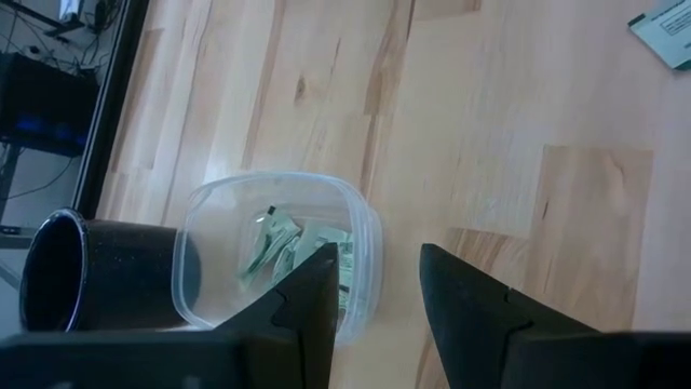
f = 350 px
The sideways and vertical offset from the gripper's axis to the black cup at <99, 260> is 17 cm to the left and 6 cm down.
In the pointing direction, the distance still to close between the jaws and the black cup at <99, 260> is 10 cm.
